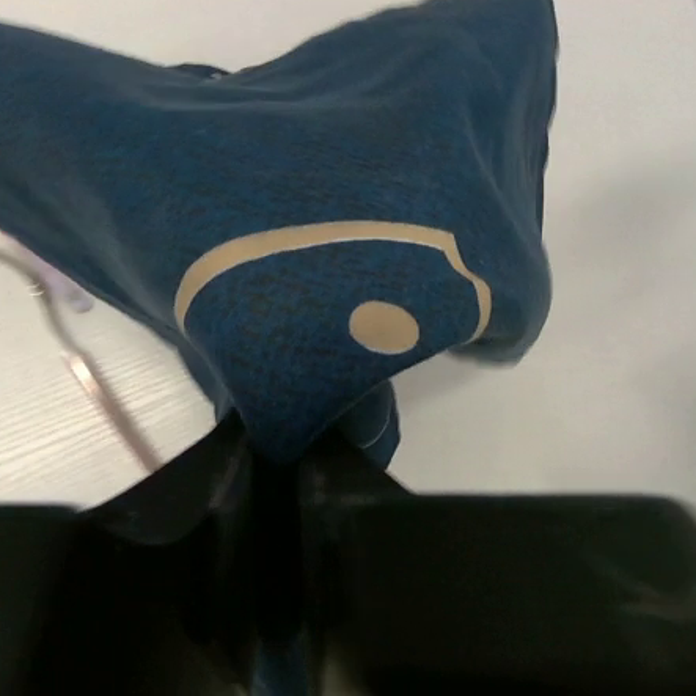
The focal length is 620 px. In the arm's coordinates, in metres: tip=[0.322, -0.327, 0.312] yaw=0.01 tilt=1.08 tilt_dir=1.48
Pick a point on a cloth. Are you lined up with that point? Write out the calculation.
Cloth: at (285, 241)
Going straight down, the gripper lands at: (286, 398)
Gap right in the image ≈ -0.006 m
Gap up in the image ≈ 0.029 m
Image right, in the arm's axes = (cos(yaw), sin(yaw)) = (cos(0.01), sin(0.01)) = (1.000, 0.010)
Image up, in the arm's axes = (-sin(yaw), cos(yaw)) = (-0.010, 1.000)
Move = gap right * image right + gap up * image up = -0.006 * (1.000, 0.010) + 0.029 * (-0.010, 1.000) = (-0.006, 0.029) m
New position = tip + move = (0.322, -0.327) + (-0.006, 0.029) = (0.316, -0.298) m
Distance to move = sqrt((-0.006)^2 + 0.029^2) = 0.030 m
Lined up (within 0.02 m)? 0.030 >= 0.02, so no
